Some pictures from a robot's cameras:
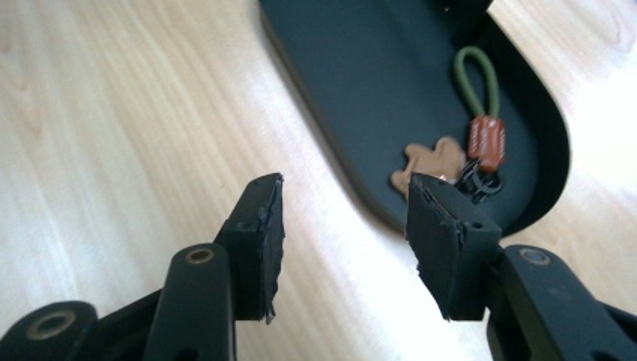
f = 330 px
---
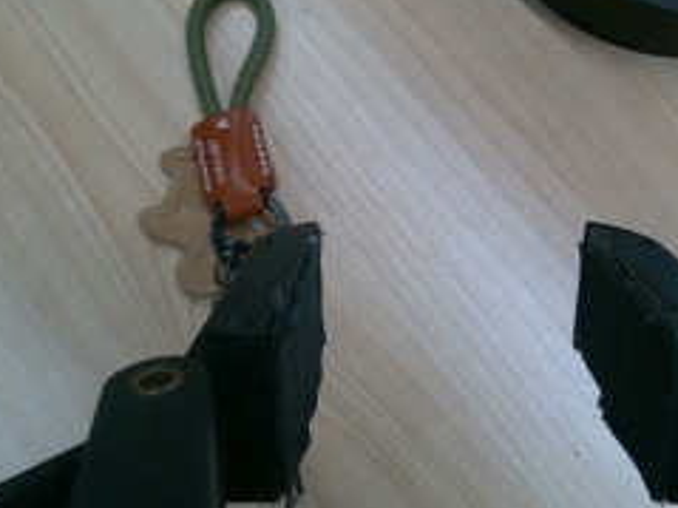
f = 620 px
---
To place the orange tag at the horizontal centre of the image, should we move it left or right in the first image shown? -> left
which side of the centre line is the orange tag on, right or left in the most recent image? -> left
